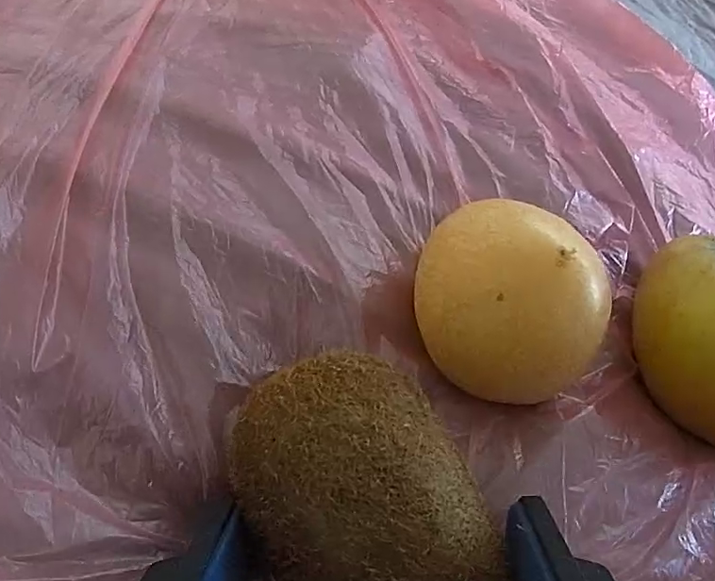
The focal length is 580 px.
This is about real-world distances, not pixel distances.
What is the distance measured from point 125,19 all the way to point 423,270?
14.0 centimetres

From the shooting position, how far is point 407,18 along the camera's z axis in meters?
0.22

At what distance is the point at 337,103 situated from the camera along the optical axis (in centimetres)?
17.5

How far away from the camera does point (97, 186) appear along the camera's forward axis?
0.13 m

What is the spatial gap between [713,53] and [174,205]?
0.61 metres

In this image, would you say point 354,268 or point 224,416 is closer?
point 224,416

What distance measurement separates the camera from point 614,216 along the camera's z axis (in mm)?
186

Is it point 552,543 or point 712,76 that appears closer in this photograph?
point 552,543

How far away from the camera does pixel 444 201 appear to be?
16.6cm

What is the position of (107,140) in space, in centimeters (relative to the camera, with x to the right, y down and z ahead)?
(-6.6, -4.1, 14.0)

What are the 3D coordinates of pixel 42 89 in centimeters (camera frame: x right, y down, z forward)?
(-9.1, -6.1, 14.4)

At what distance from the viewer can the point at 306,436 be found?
0.323 ft

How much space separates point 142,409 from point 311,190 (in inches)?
2.89

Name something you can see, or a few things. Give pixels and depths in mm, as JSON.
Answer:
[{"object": "kiwi", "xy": [367, 508], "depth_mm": 92}]

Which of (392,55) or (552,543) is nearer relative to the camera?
(552,543)

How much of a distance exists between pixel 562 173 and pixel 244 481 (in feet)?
0.48

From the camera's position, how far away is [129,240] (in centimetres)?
12.6

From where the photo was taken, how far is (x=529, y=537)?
0.09 metres
